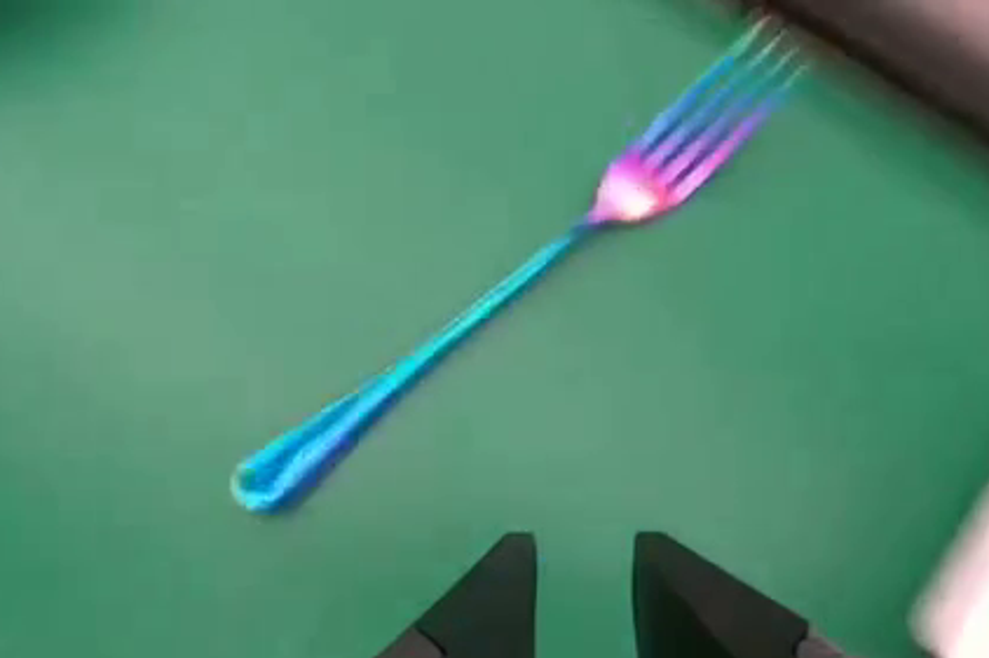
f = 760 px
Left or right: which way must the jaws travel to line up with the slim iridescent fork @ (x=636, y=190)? Right.
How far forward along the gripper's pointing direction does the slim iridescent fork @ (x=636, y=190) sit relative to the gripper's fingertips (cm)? 13.6 centimeters.
